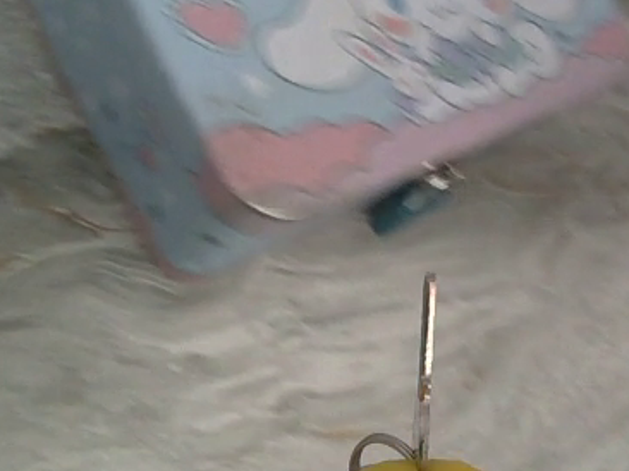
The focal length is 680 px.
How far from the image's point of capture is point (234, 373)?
0.216 meters

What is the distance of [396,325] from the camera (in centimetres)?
24.7

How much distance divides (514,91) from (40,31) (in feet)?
0.482

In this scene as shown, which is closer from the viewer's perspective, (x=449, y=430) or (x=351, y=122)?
(x=351, y=122)

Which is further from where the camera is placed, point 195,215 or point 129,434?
point 129,434

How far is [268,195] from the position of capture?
0.153 m

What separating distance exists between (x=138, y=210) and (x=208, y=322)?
1.60 inches

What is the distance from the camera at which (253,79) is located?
15.9 centimetres

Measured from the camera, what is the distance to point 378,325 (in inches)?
9.60

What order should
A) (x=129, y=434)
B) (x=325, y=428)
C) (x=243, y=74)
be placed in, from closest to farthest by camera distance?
(x=243, y=74)
(x=129, y=434)
(x=325, y=428)

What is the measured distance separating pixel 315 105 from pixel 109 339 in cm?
9.3

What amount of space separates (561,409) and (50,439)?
0.633ft

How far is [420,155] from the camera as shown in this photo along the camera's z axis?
0.577 ft

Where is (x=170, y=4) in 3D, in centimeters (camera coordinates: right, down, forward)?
(-3.1, -5.1, 15.5)

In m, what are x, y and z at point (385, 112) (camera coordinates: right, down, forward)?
(0.019, -0.032, 0.175)

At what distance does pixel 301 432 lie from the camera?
0.219m

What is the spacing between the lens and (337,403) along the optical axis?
0.228 m
